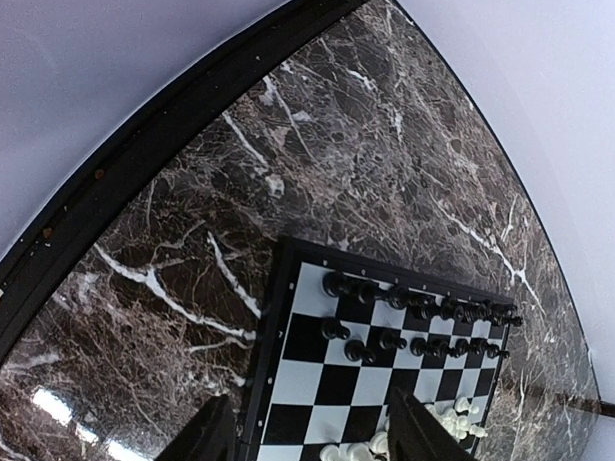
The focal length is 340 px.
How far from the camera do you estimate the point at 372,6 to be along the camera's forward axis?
281 millimetres

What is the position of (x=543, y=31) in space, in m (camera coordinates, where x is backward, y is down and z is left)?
(-0.244, -0.196, -0.234)

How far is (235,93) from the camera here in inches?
8.79

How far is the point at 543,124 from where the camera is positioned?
321 millimetres

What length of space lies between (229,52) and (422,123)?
18.2cm

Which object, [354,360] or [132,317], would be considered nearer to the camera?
[132,317]

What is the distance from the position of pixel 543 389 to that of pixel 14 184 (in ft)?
2.170

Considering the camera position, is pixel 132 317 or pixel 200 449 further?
pixel 132 317

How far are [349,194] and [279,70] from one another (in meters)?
0.108

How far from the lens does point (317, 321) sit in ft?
0.730

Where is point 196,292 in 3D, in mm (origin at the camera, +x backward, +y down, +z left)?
(-205, 39, 69)

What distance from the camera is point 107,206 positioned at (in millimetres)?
184

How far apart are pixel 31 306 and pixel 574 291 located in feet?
2.298

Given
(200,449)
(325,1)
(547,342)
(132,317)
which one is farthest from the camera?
(547,342)

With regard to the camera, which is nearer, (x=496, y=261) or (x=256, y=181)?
(x=256, y=181)

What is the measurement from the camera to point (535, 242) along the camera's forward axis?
0.386 m

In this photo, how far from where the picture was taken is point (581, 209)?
35.9 cm

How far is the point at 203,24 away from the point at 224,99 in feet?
0.210

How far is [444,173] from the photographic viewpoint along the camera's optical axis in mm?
306

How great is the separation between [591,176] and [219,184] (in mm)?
418

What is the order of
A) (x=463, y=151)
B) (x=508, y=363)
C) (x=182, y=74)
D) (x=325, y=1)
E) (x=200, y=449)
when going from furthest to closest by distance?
(x=508, y=363) → (x=463, y=151) → (x=325, y=1) → (x=182, y=74) → (x=200, y=449)

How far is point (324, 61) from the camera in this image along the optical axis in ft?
0.832

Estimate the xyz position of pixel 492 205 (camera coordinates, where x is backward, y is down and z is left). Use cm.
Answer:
(-34.0, -2.7, -20.4)
